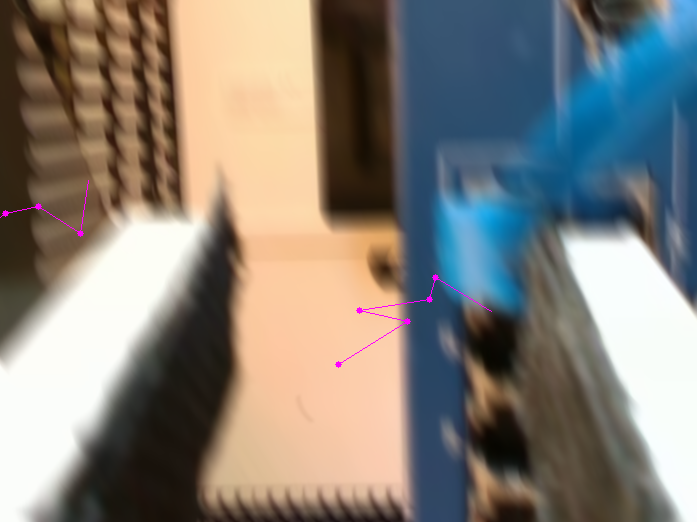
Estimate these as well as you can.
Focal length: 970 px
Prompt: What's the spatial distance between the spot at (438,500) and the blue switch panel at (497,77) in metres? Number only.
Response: 0.061

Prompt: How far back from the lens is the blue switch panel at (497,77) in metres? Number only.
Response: 0.126

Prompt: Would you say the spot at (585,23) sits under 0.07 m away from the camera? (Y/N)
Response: N

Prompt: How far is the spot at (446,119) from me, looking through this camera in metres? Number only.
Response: 0.128

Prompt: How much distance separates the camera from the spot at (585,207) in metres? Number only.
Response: 0.128

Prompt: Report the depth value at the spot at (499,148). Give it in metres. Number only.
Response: 0.128

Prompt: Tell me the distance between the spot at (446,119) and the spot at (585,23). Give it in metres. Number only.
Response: 0.021

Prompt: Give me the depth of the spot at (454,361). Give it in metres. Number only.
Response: 0.136

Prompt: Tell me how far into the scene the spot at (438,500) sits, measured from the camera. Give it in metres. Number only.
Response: 0.141

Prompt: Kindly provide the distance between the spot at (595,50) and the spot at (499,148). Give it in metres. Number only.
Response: 0.017

